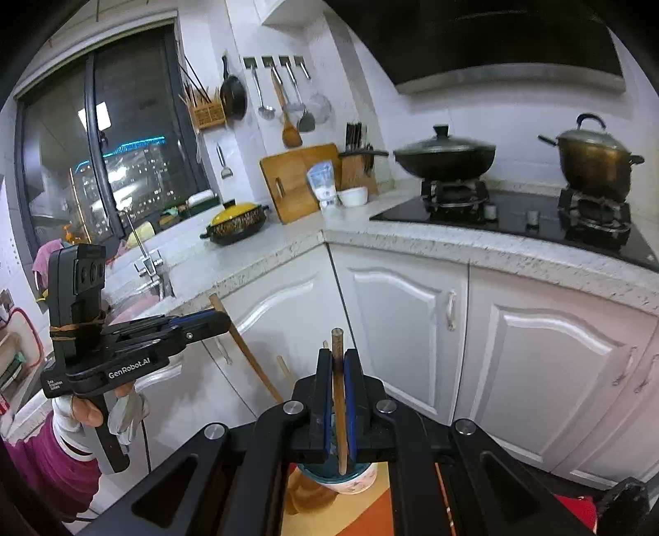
**Question:** Is point [536, 243] nearer the camera than point [319, 231], or is it the reverse?
**Answer:** point [536, 243]

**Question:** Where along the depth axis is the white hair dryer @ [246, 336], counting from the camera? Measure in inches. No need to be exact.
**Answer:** not in frame

**Question:** Point to a wall.
**Answer:** [288, 107]

**Question:** Depth estimate for point [118, 290], please. Measure in inches. No need to be exact.
**Answer:** 30 inches

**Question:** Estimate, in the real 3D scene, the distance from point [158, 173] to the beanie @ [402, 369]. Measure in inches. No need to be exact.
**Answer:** not in view

